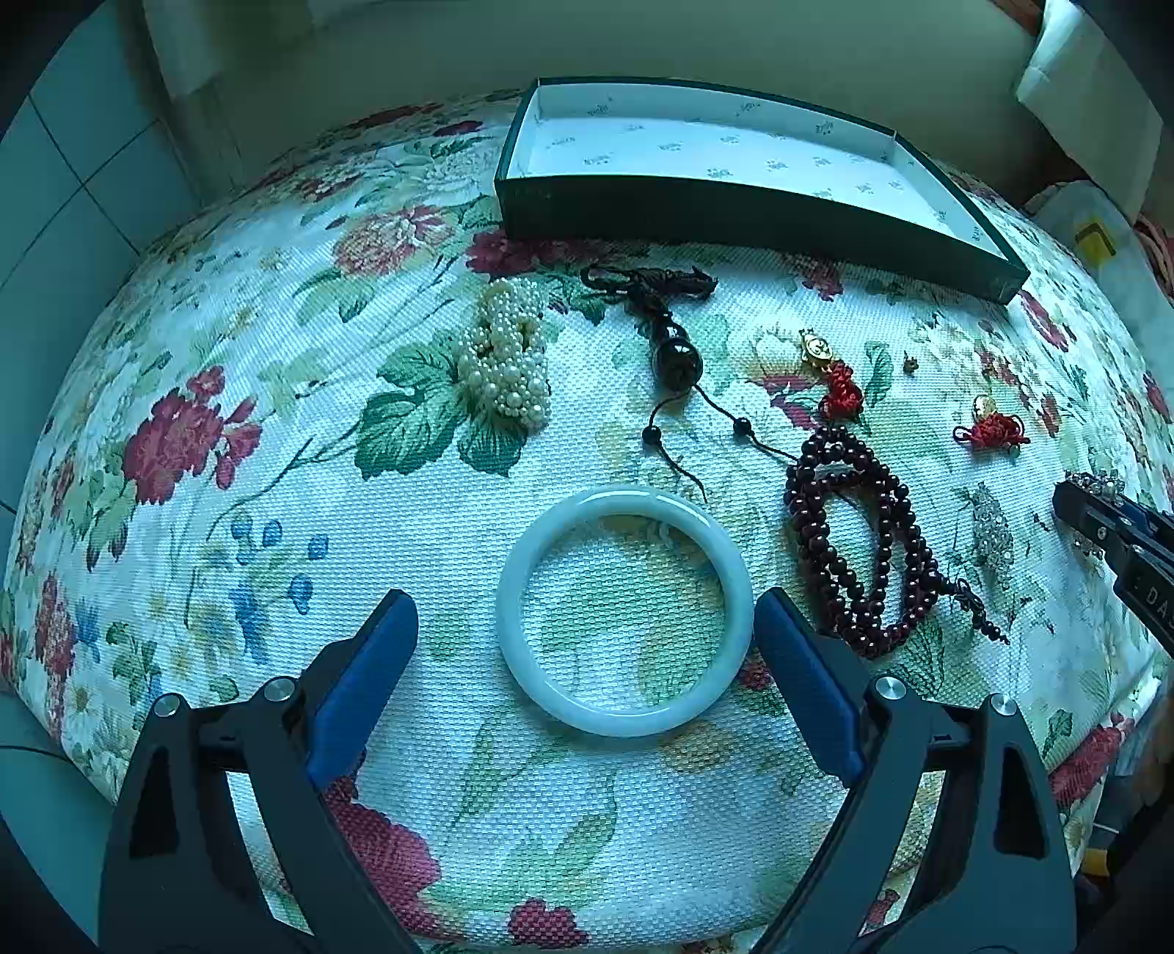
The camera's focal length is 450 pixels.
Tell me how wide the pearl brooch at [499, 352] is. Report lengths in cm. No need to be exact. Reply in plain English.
The pearl brooch at [499, 352] is roughly 3 centimetres across.
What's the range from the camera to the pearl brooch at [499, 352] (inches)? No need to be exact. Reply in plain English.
Relative to the camera, the pearl brooch at [499, 352] sits at a depth of 6 inches.
